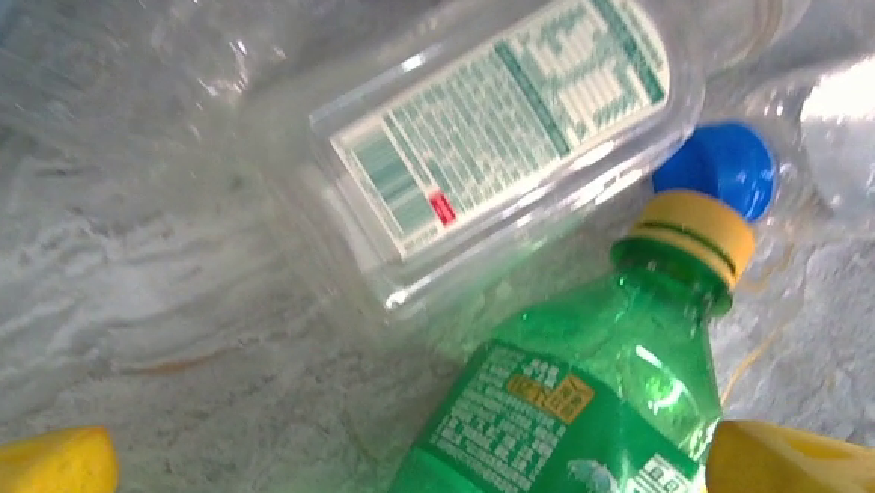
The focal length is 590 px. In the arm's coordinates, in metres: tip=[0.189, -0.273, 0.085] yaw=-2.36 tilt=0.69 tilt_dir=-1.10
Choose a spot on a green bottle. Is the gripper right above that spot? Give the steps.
Green bottle: pixel (551, 483)
Going straight down, the gripper lands at: (347, 417)
Gap right in the image ≈ 0.030 m
Gap up in the image ≈ -0.008 m
Image right, in the arm's axes = (cos(yaw), sin(yaw)) = (cos(-2.36), sin(-2.36)) = (-0.710, -0.704)
Image up, in the arm's axes = (-sin(yaw), cos(yaw)) = (0.704, -0.710)
Move = gap right * image right + gap up * image up = 0.030 * (-0.710, -0.704) + (-0.008) * (0.704, -0.710) = (-0.027, -0.015) m
Goal = tip + move = (0.189, -0.273) + (-0.027, -0.015) = (0.162, -0.288) m
Distance to move = sqrt((-0.027)^2 + (-0.015)^2) = 0.031 m
Lined up (within 0.02 m)? 0.031 >= 0.02, so no
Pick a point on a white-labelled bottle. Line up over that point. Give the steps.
White-labelled bottle: pixel (420, 160)
Going straight down, the gripper lands at: (347, 417)
Gap right in the image ≈ 0.004 m
Gap up in the image ≈ 0.051 m
Image right, in the arm's axes = (cos(yaw), sin(yaw)) = (cos(-2.36), sin(-2.36)) = (-0.710, -0.704)
Image up, in the arm's axes = (-sin(yaw), cos(yaw)) = (0.704, -0.710)
Move = gap right * image right + gap up * image up = 0.004 * (-0.710, -0.704) + 0.051 * (0.704, -0.710) = (0.033, -0.039) m
Goal = tip + move = (0.189, -0.273) + (0.033, -0.039) = (0.222, -0.312) m
Distance to move = sqrt(0.033^2 + (-0.039)^2) = 0.051 m
Lined up already (within 0.02 m)? 0.051 >= 0.02, so no
